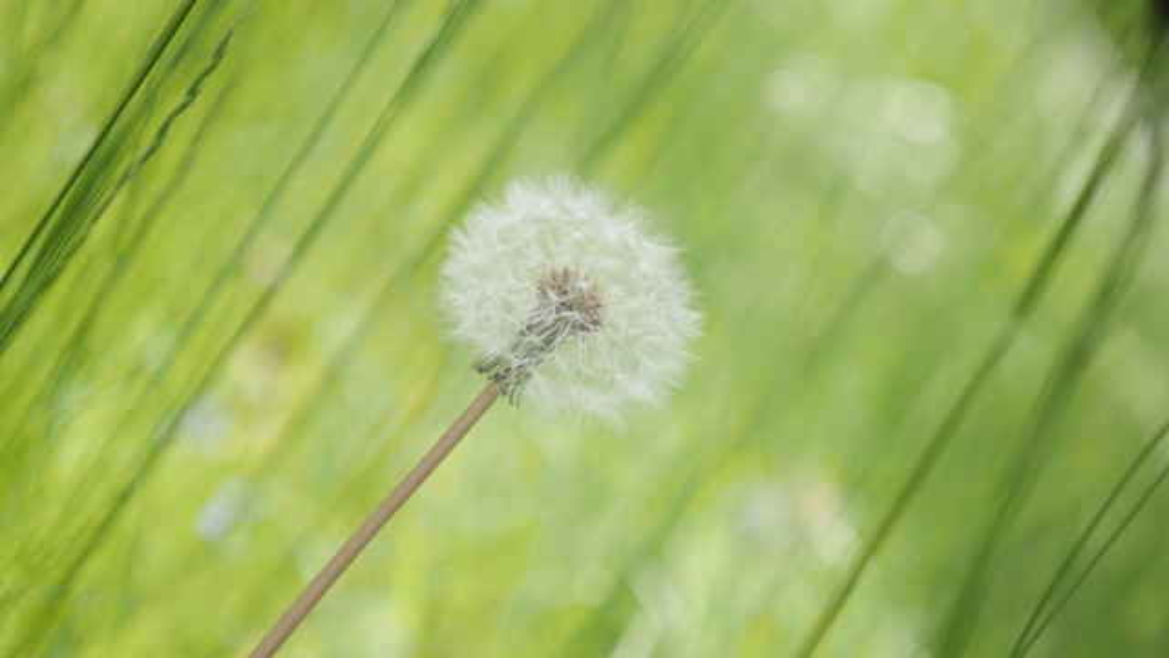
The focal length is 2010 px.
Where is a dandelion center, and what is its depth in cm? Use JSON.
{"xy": [547, 328], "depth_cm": 31.3}
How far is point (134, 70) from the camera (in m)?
0.364
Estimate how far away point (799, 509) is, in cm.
37.9
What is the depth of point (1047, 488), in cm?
38.7
